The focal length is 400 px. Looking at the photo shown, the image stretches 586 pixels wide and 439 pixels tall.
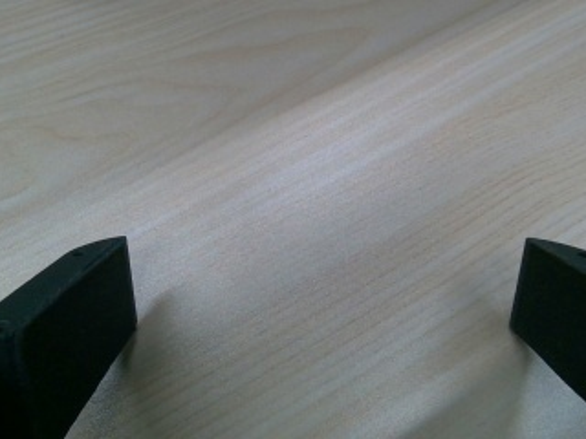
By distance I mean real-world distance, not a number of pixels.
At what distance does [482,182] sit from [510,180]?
0.01 metres

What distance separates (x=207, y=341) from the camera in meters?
0.13

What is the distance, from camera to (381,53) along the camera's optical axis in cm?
18.7

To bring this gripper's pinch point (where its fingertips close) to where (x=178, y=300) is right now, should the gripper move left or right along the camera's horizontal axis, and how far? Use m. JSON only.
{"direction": "left", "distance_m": 0.046}

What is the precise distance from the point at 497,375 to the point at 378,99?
0.382 ft

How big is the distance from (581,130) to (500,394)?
0.12m

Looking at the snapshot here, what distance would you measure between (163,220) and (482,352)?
11.8 cm

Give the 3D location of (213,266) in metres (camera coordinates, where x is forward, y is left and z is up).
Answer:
(0.139, 0.028, -0.016)

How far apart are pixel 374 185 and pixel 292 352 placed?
70 millimetres

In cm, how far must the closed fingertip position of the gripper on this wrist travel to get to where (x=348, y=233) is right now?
3.5

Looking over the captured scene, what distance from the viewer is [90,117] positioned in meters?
0.17

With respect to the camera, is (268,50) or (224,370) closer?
(224,370)

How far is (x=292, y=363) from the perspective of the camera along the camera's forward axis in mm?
126

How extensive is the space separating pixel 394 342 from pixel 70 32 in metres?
0.20

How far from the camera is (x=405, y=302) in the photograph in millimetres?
136

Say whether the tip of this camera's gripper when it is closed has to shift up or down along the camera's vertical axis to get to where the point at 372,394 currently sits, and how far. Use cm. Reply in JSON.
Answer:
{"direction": "down", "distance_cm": 4.6}

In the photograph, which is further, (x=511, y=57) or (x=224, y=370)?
(x=511, y=57)

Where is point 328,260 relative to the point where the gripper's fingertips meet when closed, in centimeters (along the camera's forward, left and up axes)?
(2.8, -0.5, -0.7)

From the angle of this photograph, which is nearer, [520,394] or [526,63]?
[520,394]

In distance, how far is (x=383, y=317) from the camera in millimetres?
133

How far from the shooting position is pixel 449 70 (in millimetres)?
184

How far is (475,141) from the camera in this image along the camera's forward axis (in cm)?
16.6

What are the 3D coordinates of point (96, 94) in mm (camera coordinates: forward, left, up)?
(173, 87, 55)

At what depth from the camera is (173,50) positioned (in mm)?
185

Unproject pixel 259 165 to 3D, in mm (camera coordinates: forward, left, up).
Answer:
(158, 14, 21)
